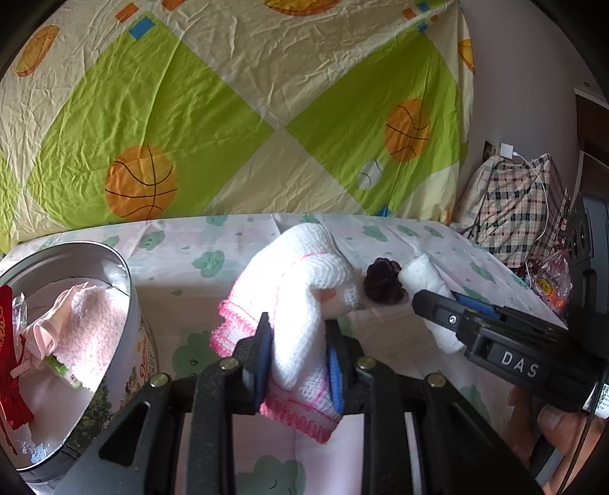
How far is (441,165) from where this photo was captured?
469 millimetres

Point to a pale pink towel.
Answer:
[90, 324]

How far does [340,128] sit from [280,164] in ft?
0.460

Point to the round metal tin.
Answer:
(126,289)

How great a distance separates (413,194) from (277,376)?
22.41 inches

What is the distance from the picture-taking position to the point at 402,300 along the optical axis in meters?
0.263

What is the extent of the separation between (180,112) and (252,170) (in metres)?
0.171

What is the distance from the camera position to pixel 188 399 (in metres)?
0.065

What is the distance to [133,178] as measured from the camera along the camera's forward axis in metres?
0.310

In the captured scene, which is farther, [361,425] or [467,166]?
[467,166]

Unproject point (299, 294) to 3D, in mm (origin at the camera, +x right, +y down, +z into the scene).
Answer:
(1, 14, 97)

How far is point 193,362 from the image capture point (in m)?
0.165

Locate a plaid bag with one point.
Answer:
(522, 213)

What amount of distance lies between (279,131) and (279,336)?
0.370 meters

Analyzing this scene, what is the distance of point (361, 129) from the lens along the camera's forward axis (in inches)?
16.04

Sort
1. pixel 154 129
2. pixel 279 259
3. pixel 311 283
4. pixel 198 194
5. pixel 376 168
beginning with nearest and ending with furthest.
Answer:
1. pixel 311 283
2. pixel 279 259
3. pixel 154 129
4. pixel 198 194
5. pixel 376 168

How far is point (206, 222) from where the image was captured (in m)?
0.395

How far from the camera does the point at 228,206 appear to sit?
427 millimetres

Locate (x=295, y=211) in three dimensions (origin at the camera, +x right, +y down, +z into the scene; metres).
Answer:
(-0.005, -0.100, 0.475)

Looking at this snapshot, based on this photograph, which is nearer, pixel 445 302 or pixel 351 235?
pixel 445 302
